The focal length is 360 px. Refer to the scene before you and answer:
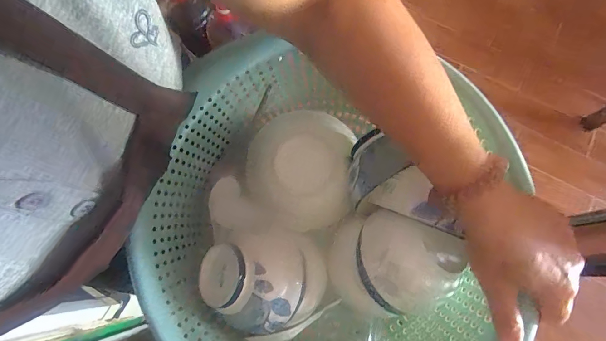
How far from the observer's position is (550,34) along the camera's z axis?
158.4 centimetres

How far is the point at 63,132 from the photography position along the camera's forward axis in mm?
187

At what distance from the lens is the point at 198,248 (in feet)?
1.401

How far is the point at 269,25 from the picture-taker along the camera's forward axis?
270mm

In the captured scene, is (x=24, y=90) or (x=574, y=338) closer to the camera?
(x=24, y=90)

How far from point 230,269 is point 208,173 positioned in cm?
13.5

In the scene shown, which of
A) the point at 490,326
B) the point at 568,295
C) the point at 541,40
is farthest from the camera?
the point at 541,40

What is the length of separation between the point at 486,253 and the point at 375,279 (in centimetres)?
12.2

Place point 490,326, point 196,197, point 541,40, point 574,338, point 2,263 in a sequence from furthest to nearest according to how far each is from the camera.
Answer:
point 541,40 > point 574,338 > point 196,197 > point 490,326 > point 2,263

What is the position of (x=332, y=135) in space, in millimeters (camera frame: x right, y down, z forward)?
(34, -41, 417)

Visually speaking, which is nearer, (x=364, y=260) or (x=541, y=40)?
(x=364, y=260)

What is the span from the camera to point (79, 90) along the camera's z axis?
0.181 m

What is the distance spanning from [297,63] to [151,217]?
217 millimetres

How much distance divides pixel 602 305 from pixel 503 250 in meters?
1.381

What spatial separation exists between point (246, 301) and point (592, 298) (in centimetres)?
140.2

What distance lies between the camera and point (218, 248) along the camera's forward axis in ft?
1.196

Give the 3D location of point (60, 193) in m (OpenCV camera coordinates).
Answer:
(-0.128, 0.012, 0.190)

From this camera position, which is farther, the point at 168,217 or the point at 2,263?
the point at 168,217

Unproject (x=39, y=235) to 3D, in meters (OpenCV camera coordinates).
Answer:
(-0.148, 0.036, 0.202)

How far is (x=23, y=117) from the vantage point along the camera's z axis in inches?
6.68

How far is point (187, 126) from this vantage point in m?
0.362

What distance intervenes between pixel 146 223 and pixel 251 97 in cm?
17.6

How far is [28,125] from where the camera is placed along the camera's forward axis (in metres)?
0.172
